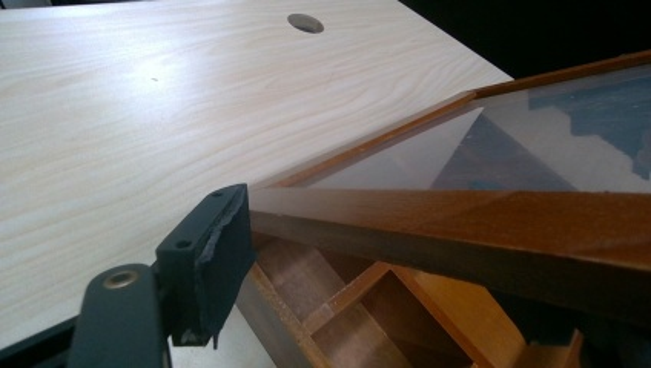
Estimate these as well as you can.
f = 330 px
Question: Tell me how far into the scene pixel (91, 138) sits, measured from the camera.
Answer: 23.8 cm

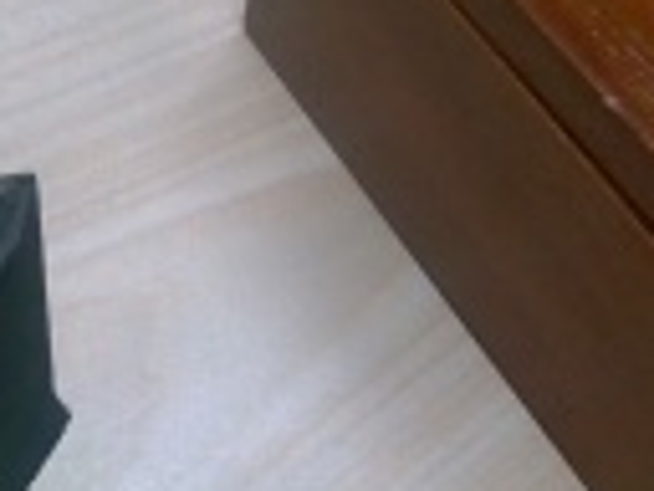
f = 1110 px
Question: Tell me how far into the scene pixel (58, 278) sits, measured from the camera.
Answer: 18.2 cm

